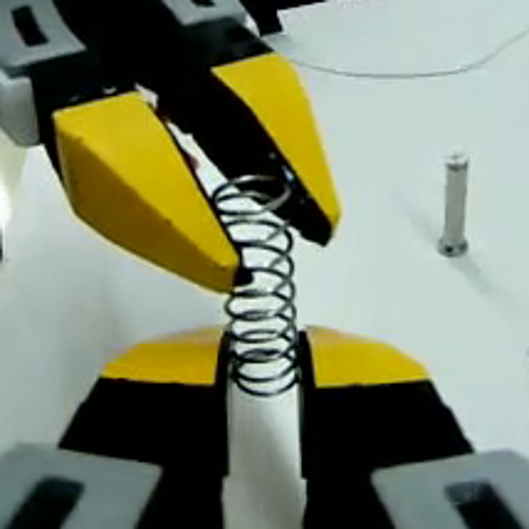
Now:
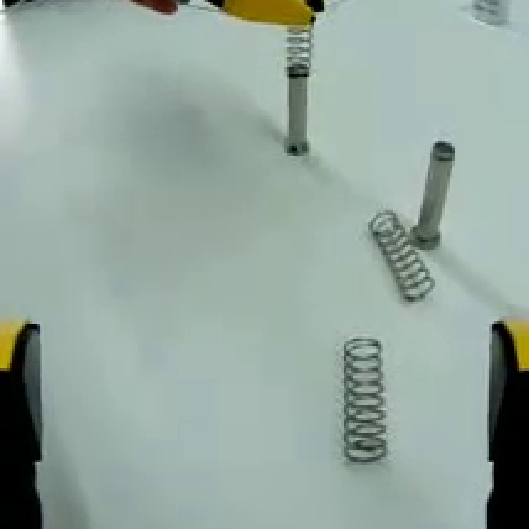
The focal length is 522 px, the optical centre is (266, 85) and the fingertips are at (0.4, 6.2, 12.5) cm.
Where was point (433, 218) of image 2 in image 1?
out of view
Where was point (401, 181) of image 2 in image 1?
out of view
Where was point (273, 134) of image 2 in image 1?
[425, 230]
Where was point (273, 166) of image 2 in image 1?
[426, 270]
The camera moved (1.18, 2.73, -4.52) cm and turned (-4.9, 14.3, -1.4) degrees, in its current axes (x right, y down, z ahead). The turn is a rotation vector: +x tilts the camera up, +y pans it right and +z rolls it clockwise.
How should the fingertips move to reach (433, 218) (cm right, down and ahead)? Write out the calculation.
Same point in image 1: out of view, so can't triangulate
Depth ≈ 24.5 cm
Right of the camera ≈ 8.3 cm
Down from the camera ≈ 6.7 cm
Offset = (right, down, depth) − fingertips = (8.3, 6.7, 24.5) − (0.4, 6.2, 12.5) = (7.9, 0.5, 12.0) cm
Would closing now pinch that exact spot? no
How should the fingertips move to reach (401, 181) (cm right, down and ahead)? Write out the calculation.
Same point in image 1: out of view, so can't triangulate
Depth ≈ 30.3 cm
Right of the camera ≈ 8.1 cm
Down from the camera ≈ 5.8 cm
Offset = (right, down, depth) − fingertips = (8.1, 5.8, 30.3) − (0.4, 6.2, 12.5) = (7.7, -0.4, 17.8) cm
Would closing now pinch that exact spot? no
